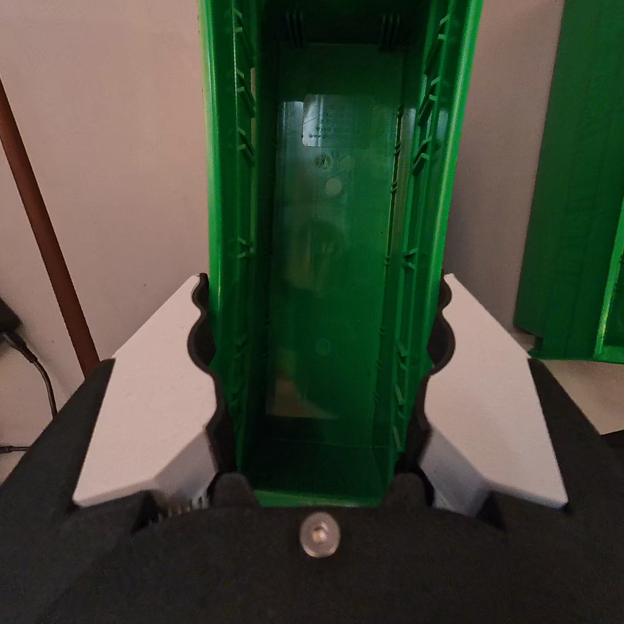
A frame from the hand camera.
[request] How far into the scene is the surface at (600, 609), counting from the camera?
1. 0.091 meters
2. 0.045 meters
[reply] 2. 0.045 meters
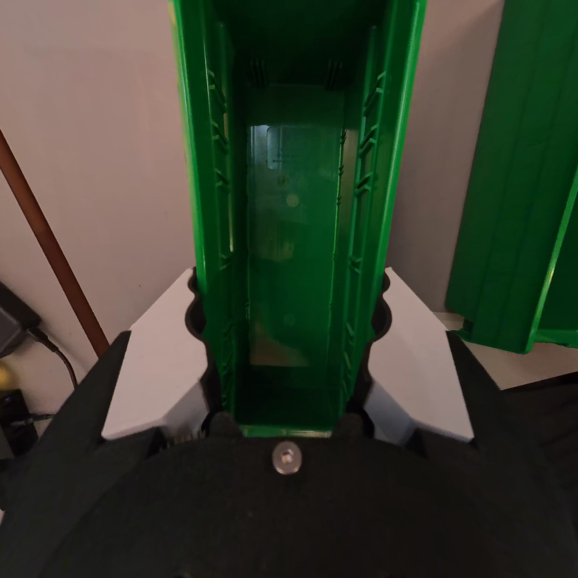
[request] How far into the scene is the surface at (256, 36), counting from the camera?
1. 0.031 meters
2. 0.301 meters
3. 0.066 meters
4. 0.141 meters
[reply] 4. 0.141 meters
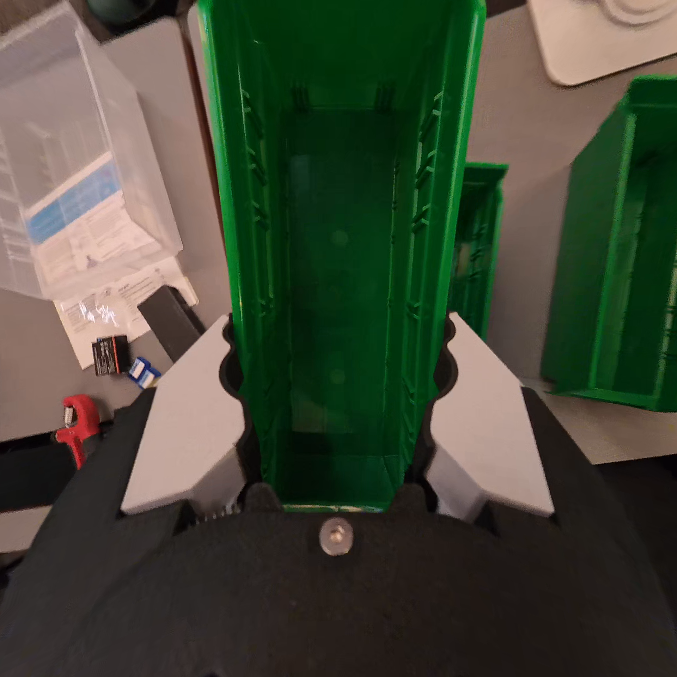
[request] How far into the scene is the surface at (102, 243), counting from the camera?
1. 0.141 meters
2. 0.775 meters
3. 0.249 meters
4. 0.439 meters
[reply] 4. 0.439 meters
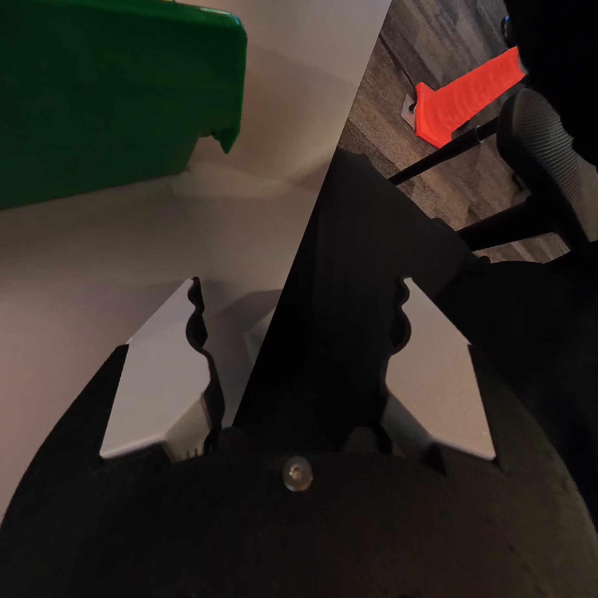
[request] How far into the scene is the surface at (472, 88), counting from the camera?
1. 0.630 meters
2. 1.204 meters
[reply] 2. 1.204 meters
